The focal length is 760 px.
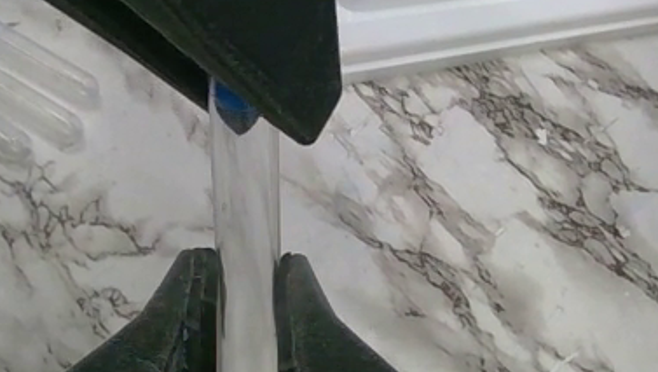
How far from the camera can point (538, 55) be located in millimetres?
380

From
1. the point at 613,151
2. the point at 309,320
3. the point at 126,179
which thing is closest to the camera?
the point at 309,320

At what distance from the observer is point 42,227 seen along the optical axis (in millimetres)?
278

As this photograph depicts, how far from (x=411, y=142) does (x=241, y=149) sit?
200 mm

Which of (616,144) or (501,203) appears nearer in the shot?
(501,203)

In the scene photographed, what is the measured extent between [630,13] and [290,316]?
0.343m

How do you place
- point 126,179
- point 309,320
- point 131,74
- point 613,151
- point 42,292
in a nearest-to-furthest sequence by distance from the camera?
point 309,320 < point 42,292 < point 126,179 < point 131,74 < point 613,151

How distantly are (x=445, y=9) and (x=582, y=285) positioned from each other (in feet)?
0.456

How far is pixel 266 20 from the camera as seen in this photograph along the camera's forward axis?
0.120 m

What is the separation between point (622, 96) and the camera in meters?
0.379

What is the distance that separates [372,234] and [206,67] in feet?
0.657

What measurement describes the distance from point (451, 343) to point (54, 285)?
151 mm

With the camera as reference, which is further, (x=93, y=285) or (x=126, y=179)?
(x=126, y=179)

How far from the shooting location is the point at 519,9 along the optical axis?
370mm

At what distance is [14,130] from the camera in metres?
0.294

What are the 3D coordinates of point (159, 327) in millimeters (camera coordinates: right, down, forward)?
(-23, 19, 101)

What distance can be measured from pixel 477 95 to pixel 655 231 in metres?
0.099

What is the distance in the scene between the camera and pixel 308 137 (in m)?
0.133

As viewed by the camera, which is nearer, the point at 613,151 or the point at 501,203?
the point at 501,203

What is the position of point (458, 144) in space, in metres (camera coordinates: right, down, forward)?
(0.057, -0.019, 0.343)

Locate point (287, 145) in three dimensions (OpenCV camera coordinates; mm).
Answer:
(-18, -17, 321)

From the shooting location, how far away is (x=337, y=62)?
0.133m

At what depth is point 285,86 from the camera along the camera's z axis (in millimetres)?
125
